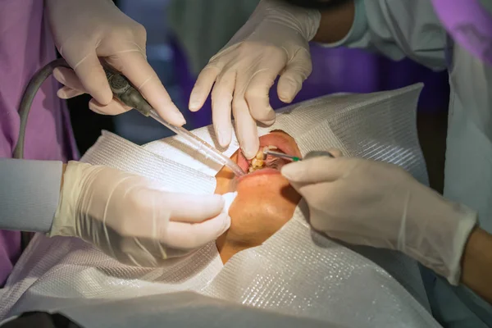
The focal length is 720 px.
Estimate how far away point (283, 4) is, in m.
0.799
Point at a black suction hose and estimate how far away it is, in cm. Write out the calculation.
Location: (30, 98)
Opposite edges: (13, 157), (54, 60)
Size in pixels = √((54 − 13)² + (157 − 60)²) = 105 px
Physical size ≈ 10.3 cm
Distance from the camera = focal length × physical size ÷ size in pixels = 720 × 10.3 ÷ 105 = 70.6 cm
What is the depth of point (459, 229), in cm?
56.1
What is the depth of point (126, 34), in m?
0.702
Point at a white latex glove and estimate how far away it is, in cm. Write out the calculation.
Location: (384, 210)
Opposite edges: (282, 169), (464, 244)
Size in pixels = √((464 − 282)² + (244 − 169)²) = 197 px
Physical size ≈ 16.3 cm
Distance from the camera = focal length × physical size ÷ size in pixels = 720 × 16.3 ÷ 197 = 59.6 cm
